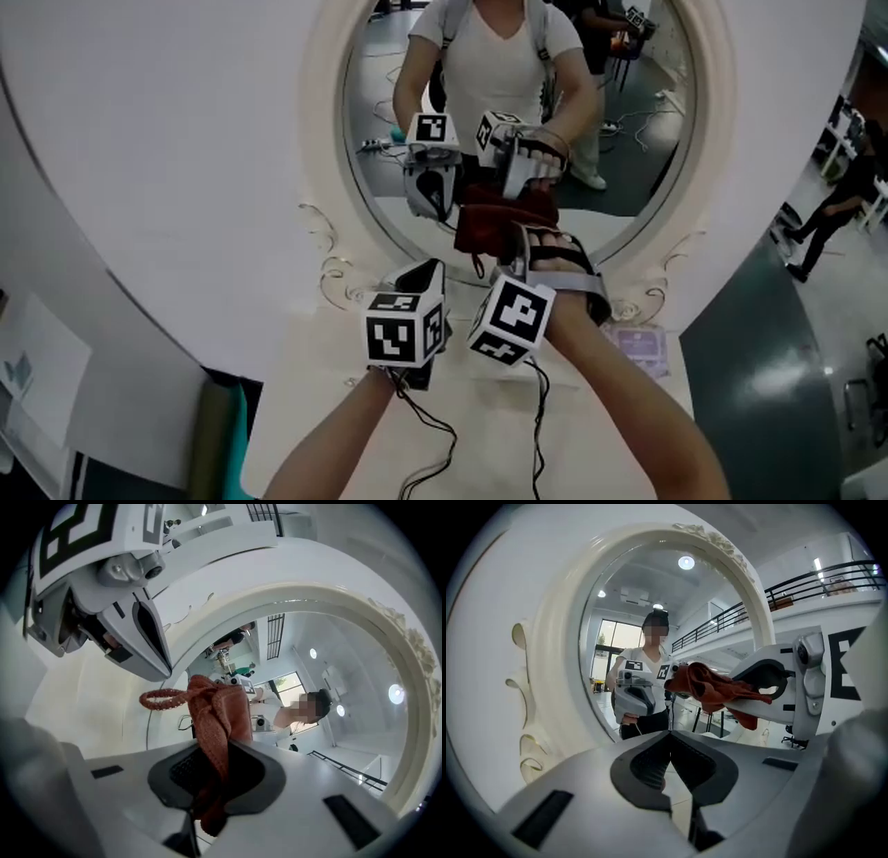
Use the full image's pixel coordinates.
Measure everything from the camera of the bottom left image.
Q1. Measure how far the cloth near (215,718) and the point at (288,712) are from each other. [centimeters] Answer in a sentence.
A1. Taking depth into account, the cloth near (215,718) and the point at (288,712) are 64.3 cm apart.

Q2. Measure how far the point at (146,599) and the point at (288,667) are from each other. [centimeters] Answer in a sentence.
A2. Taking depth into account, the point at (146,599) and the point at (288,667) are 688.9 cm apart.

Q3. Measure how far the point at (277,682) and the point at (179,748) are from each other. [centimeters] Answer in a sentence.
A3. Taking depth into account, the point at (277,682) and the point at (179,748) are 673.4 cm apart.

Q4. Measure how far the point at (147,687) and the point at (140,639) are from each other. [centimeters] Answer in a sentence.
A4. Taking depth into account, the point at (147,687) and the point at (140,639) are 14.8 cm apart.

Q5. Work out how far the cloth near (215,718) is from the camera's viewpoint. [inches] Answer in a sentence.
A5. The camera is separated from the cloth near (215,718) by 3.6 in.

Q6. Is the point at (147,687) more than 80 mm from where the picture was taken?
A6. yep

